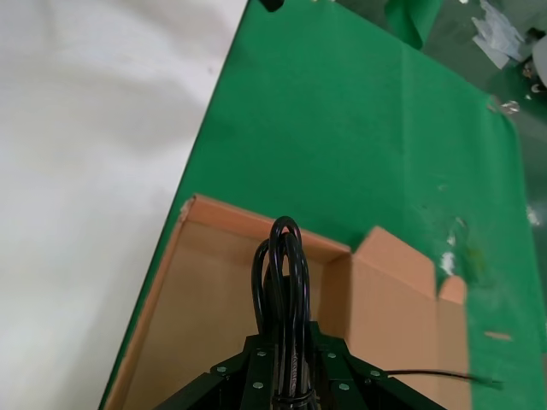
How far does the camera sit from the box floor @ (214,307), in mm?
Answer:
331 mm.
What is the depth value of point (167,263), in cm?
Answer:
31.4 cm.
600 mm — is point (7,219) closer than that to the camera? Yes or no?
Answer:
Yes.
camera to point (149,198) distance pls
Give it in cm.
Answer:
33.9 cm.
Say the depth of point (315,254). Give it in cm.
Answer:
38.0 cm.
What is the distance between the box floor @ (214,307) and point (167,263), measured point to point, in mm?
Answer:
65 mm.
